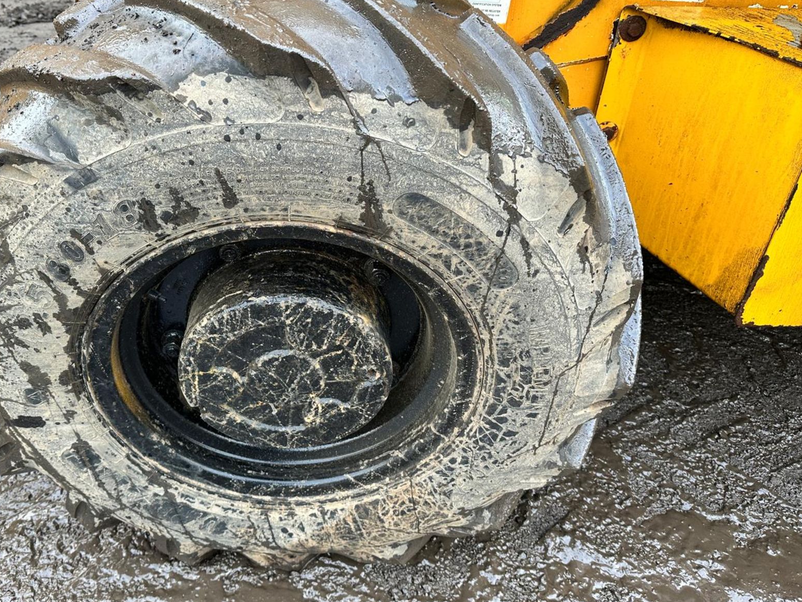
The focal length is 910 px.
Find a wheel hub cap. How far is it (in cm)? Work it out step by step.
Pixel: (287, 350)
Edge pixels: (180, 356), (388, 346)
Size in pixels = sqrt((388 - 180)^2 + (356 - 346)^2) = 208 px
Actual size: about 27.0 cm
Distance = focal length * actual size / size in pixels = 910 * 27.0 / 208 = 118.1 cm
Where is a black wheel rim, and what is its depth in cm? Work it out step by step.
Pixel: (276, 469)
Edge pixels: (83, 362), (478, 374)
Size in pixels = sqrt((478 - 83)^2 + (374 - 362)^2) = 395 px
Actual size: about 56.1 cm
Distance = focal length * actual size / size in pixels = 910 * 56.1 / 395 = 129.2 cm
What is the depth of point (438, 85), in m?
0.99
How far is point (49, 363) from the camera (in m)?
1.16
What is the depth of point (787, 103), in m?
1.31
